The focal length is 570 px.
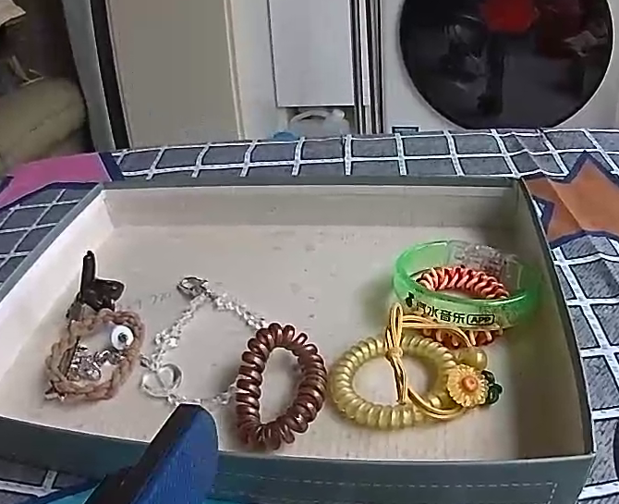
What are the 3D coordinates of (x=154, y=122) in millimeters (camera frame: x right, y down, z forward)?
(-329, -266, 1142)

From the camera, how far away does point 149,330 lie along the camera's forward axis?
0.968ft

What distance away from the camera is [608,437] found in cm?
20.4

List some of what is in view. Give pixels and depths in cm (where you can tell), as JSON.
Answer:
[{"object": "yellow coil tie", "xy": [392, 374]}, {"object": "brown coil hair tie", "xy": [276, 384]}, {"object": "green bangle", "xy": [466, 282]}, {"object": "braided bracelet", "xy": [96, 356]}, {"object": "shallow grey-green box", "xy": [336, 485], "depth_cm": 18.5}]

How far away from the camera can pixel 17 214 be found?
1.500 feet

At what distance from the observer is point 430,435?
0.724 ft

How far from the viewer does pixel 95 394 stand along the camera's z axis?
0.830ft

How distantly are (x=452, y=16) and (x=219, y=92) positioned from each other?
54.0 cm

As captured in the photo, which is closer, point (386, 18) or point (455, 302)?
point (455, 302)

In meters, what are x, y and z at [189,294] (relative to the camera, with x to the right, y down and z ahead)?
(-0.069, 0.024, 0.320)

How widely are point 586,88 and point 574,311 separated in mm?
1123

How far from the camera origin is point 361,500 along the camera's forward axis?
189mm

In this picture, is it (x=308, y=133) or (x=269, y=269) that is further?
(x=308, y=133)

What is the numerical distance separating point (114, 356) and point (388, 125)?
1.155 m

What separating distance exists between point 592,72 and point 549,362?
1.184 m

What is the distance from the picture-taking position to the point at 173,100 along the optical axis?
1107 mm

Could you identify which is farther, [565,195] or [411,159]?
[411,159]

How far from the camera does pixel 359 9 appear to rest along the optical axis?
102.9cm
